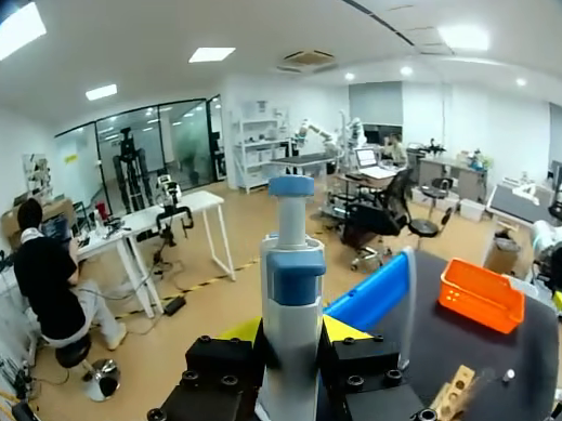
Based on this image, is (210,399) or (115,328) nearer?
(210,399)

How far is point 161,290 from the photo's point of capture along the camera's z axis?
184.1cm

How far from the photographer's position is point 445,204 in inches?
116.98

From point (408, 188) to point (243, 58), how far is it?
3.791 meters

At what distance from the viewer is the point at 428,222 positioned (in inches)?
74.70

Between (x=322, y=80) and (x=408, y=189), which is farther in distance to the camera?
(x=322, y=80)

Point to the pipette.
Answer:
[291, 319]

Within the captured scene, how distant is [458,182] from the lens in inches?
114.62

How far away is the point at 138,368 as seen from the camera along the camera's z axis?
3.362 feet

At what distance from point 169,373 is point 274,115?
4.756 metres

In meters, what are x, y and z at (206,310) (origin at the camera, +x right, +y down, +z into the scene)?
(-0.589, 0.760, 1.600)

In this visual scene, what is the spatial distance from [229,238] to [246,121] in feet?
8.456

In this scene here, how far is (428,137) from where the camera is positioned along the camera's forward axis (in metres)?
4.287

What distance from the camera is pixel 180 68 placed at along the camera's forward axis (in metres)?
3.202

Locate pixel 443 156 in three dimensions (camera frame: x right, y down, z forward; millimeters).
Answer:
(3326, -1215, 3816)

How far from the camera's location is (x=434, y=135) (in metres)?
4.124

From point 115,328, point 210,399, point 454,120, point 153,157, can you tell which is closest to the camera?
point 210,399

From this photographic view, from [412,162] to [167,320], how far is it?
15.746 ft
